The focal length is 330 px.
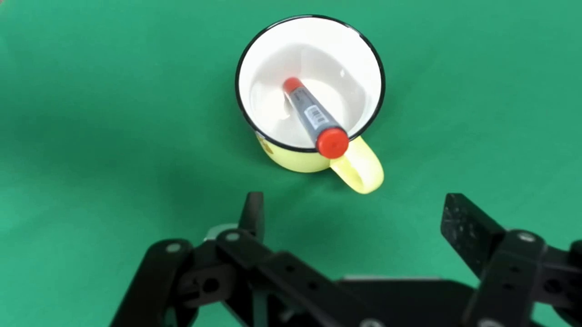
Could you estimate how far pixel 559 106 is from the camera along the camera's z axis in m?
0.30

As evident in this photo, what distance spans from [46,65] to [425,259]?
379mm

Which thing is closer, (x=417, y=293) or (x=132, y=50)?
(x=417, y=293)

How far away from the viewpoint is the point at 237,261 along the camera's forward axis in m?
0.10

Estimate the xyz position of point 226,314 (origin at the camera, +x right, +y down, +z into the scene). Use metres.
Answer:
(-0.052, 0.116, 0.259)

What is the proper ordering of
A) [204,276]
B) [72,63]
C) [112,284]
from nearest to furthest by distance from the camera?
[204,276]
[112,284]
[72,63]

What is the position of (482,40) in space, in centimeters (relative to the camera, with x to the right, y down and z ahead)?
(17.8, -11.7, 31.4)

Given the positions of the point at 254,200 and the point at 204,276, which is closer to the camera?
the point at 204,276

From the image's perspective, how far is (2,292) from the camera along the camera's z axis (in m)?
0.26

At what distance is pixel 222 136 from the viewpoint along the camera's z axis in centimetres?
29.3

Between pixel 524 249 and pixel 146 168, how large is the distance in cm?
27.0

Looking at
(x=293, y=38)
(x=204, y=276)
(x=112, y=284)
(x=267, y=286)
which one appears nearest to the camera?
(x=267, y=286)

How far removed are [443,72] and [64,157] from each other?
0.34m

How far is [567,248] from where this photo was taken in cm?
26.8

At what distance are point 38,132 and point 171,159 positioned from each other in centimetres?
12.2

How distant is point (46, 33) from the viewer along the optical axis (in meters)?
0.32

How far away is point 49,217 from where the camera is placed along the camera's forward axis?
27.8cm

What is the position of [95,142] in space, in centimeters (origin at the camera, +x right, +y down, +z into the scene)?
(-17.3, -2.0, 29.2)

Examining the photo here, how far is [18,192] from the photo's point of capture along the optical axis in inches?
11.14

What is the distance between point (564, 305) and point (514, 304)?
5.8cm

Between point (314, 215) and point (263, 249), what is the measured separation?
0.17m

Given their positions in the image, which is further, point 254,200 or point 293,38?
point 293,38

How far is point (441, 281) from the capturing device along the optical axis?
0.10 m
